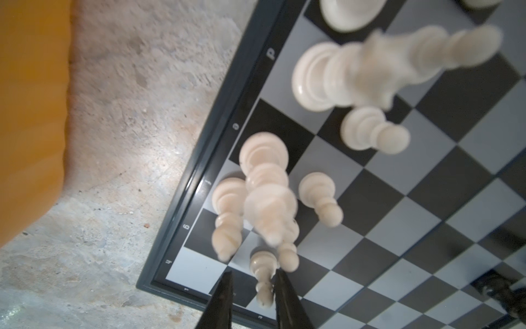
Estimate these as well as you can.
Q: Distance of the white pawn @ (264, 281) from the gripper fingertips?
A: Roughly 7 mm.
